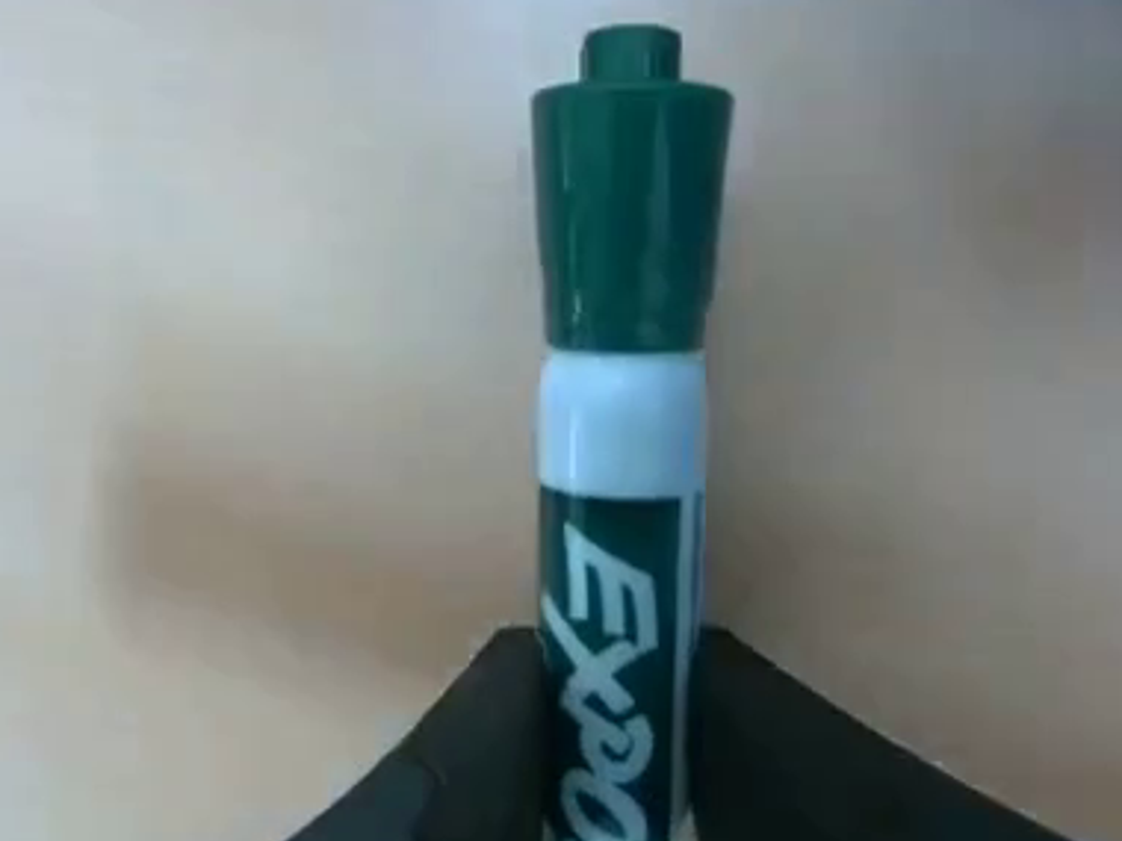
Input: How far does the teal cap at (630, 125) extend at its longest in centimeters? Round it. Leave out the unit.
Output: 3
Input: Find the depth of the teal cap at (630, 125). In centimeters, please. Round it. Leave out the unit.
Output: 8
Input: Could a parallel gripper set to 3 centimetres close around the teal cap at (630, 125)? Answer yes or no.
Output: yes
